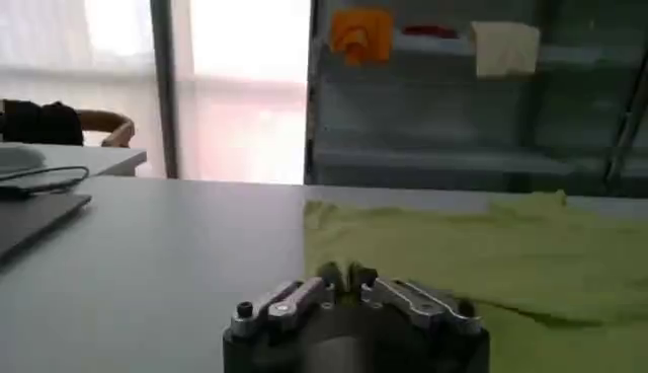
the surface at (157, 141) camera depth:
168.8 cm
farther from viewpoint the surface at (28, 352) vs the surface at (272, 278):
the surface at (272, 278)
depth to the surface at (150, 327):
23.4 cm
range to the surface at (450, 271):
32.5 cm
